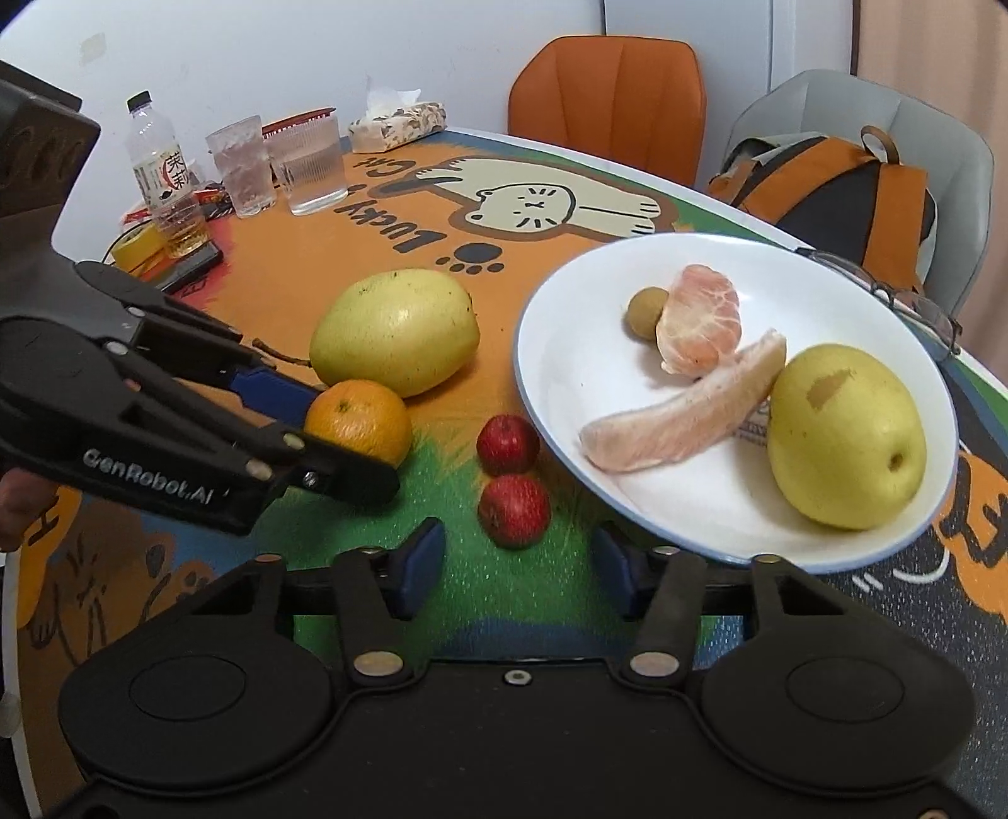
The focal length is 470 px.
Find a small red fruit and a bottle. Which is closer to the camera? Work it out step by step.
Small red fruit: pixel (512, 510), depth ≈ 15.6 cm
Bottle: pixel (159, 169), depth ≈ 36.5 cm
Depths: 15.6 < 36.5
Closer to the camera: small red fruit
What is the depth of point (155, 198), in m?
0.385
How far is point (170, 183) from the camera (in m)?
0.386
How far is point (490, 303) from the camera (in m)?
0.281
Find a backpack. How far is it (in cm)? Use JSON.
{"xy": [827, 191], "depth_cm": 45.9}
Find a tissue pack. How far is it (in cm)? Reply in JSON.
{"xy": [372, 135], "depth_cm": 59.2}
